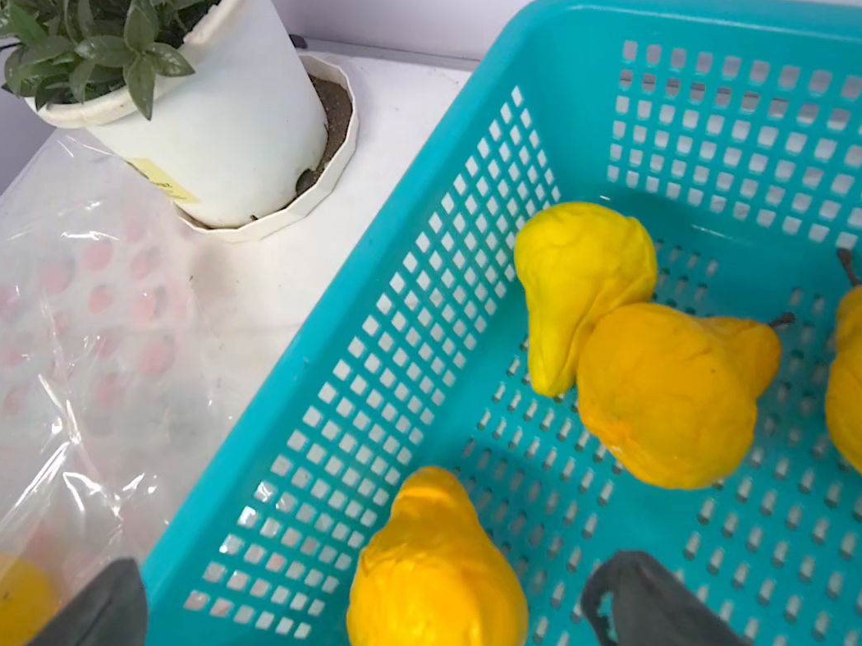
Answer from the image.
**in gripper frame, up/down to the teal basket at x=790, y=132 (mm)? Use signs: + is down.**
-32

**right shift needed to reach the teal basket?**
yes

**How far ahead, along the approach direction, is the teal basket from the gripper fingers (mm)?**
175

